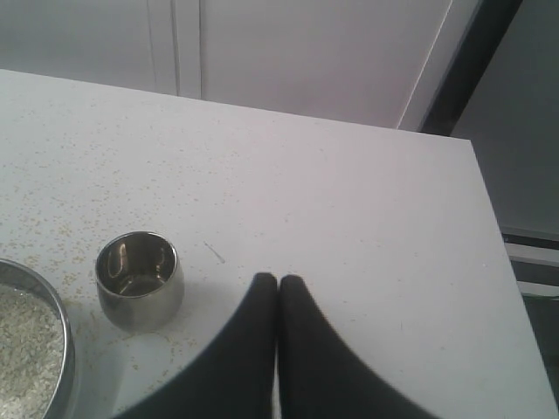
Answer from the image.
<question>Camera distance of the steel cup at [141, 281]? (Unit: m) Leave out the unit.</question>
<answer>0.422</answer>
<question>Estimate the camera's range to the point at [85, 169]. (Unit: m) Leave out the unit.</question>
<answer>0.536</answer>
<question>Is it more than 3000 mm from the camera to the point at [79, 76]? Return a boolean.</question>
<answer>false</answer>
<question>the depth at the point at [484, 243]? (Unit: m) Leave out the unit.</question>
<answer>0.524</answer>
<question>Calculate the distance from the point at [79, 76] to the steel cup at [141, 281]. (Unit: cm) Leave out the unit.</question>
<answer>82.1</answer>
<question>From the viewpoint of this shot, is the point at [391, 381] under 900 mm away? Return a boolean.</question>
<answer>true</answer>
